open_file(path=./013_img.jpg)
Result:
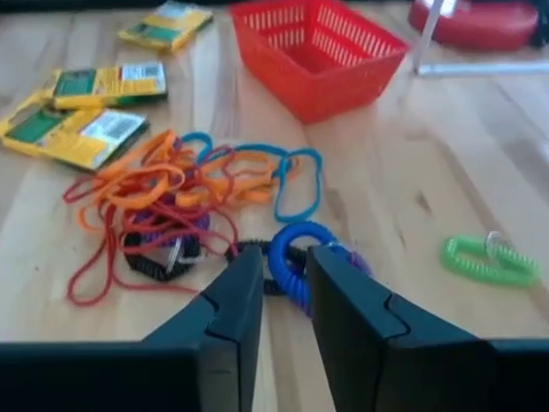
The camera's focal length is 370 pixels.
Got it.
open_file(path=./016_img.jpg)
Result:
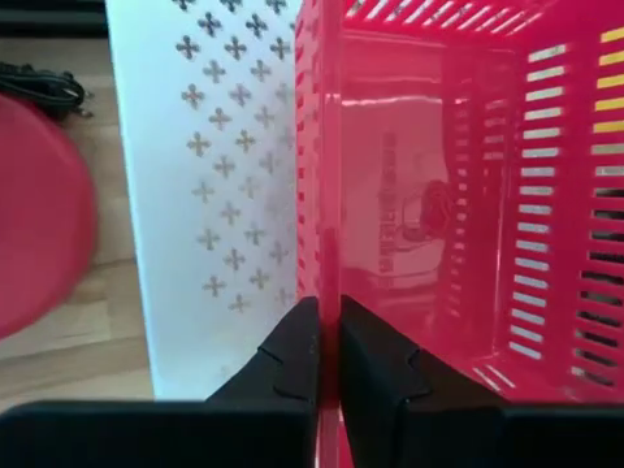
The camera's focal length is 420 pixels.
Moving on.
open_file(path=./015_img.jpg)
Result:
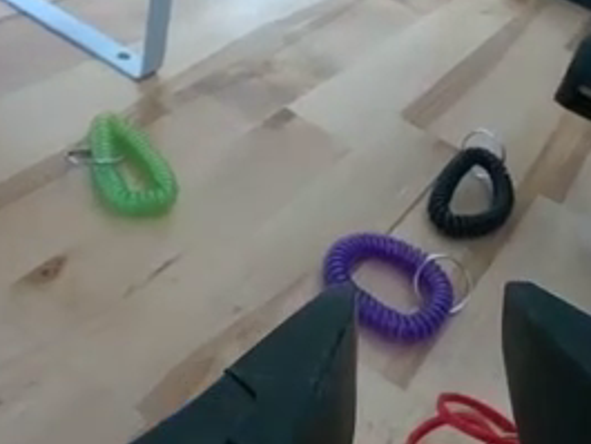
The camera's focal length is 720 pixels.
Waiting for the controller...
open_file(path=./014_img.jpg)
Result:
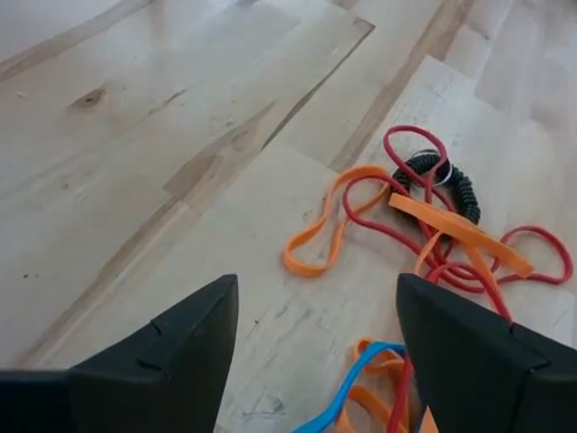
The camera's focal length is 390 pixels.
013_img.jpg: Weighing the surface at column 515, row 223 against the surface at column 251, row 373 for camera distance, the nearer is the surface at column 251, row 373.
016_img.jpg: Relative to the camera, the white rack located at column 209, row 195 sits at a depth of 0.142 meters.
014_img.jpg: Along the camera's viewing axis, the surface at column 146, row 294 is 0.149 meters out.
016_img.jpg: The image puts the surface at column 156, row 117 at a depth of 0.136 meters.
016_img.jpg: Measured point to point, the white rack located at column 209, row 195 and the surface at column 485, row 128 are 0.124 meters apart.
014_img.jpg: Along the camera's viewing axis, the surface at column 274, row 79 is 0.237 meters out.
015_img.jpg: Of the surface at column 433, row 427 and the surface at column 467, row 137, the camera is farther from the surface at column 467, row 137.
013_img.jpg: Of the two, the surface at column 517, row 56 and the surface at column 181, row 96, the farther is the surface at column 517, row 56.
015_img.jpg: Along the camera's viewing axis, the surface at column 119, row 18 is 0.406 meters out.
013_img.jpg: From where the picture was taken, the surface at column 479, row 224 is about 0.274 meters away.
